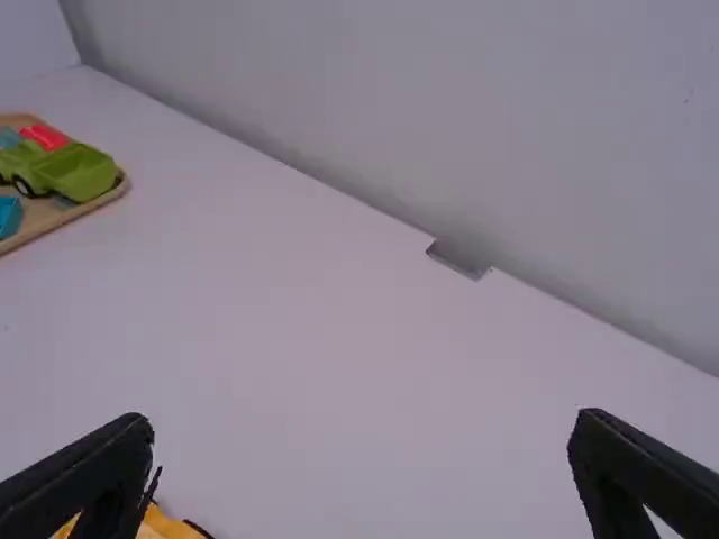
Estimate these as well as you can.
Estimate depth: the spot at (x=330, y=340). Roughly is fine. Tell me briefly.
The z-distance from the camera to the spot at (x=330, y=340) is 15 in.
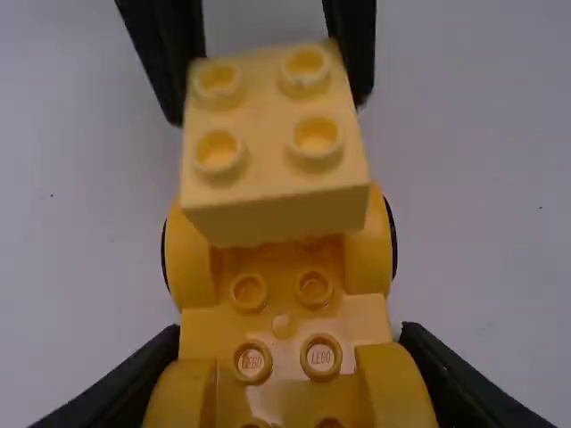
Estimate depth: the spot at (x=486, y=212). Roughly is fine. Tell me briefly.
The z-distance from the camera to the spot at (x=486, y=212) is 5 in.
